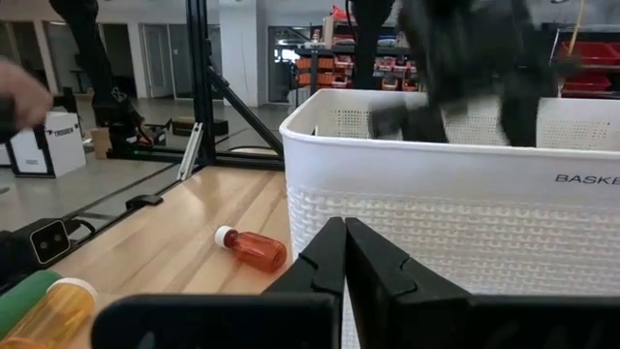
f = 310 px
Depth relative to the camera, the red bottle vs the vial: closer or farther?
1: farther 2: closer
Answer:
1
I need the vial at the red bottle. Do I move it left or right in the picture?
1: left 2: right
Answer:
2
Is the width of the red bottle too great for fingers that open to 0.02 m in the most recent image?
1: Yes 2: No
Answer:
1
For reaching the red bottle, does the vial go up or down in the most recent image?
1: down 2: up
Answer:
2
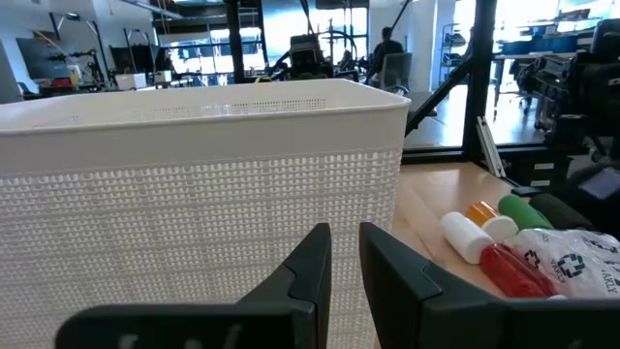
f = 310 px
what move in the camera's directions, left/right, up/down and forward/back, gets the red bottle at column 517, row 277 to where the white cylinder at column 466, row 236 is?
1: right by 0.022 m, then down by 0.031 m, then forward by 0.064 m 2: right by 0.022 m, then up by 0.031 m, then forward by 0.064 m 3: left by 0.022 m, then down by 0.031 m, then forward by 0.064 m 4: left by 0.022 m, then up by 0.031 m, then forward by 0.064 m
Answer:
4
